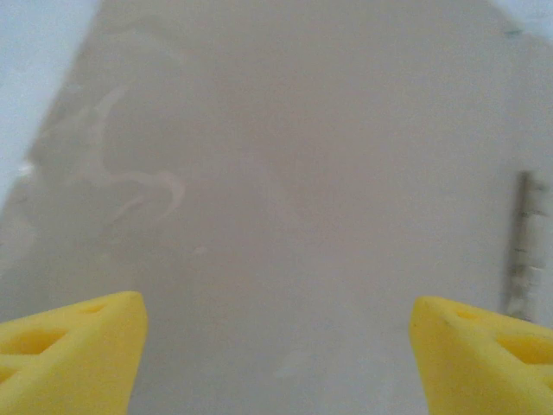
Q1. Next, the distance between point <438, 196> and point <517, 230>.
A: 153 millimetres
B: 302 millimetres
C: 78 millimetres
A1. C

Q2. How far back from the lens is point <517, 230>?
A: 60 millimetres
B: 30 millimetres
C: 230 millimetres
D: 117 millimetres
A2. C

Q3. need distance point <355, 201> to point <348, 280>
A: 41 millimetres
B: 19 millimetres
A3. A

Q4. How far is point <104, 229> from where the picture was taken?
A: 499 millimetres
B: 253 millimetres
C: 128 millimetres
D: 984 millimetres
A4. C

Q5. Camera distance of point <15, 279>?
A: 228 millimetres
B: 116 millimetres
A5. B

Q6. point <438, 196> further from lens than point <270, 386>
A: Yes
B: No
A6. A

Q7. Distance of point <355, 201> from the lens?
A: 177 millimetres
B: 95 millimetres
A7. A

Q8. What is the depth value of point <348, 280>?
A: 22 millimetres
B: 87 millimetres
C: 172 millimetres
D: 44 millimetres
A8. C

